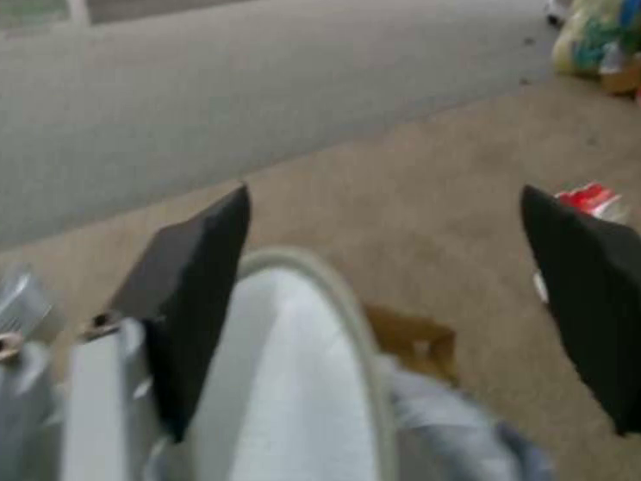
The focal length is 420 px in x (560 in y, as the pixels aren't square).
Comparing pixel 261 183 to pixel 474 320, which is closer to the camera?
pixel 474 320

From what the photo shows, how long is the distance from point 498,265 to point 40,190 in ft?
3.856

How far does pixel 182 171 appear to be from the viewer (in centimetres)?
121.7

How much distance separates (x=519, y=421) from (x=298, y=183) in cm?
70.9

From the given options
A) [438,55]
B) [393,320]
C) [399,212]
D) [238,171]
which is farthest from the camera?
[438,55]

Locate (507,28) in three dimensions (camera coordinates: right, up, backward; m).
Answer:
(1.018, 0.870, -2.160)

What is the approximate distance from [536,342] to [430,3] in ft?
8.008

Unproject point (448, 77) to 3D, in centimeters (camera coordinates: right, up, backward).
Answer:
(52.6, 50.4, -165.7)

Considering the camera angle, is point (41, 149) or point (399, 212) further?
point (41, 149)

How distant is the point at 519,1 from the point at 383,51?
131.1cm

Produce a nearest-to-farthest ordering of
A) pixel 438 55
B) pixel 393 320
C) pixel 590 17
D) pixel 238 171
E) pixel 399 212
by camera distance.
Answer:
pixel 393 320 → pixel 399 212 → pixel 238 171 → pixel 590 17 → pixel 438 55

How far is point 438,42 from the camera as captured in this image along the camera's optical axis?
2018 mm

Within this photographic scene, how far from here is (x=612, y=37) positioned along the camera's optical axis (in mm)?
1422

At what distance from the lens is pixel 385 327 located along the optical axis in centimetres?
67.1

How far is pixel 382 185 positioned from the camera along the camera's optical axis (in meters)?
1.085

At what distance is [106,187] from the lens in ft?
3.850

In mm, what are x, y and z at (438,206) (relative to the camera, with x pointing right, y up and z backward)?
(288, 62, -992)

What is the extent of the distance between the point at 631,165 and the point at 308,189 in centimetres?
87.4

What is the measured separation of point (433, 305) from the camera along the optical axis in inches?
30.33

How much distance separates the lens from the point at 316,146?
1.290 metres

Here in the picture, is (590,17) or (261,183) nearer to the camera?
(261,183)

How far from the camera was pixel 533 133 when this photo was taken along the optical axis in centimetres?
123.0

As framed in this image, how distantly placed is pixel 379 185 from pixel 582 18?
1092mm
